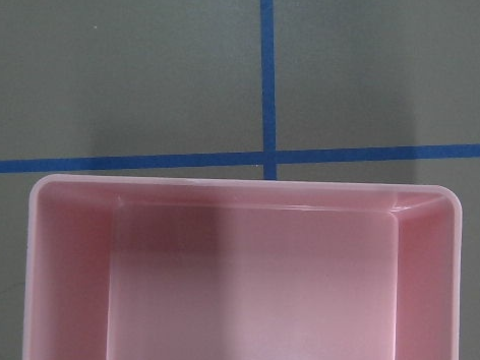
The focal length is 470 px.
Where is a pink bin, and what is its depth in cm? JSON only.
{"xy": [214, 319], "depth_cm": 36.6}
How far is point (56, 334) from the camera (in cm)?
29.9
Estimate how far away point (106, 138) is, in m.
0.375
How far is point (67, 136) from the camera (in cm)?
37.7
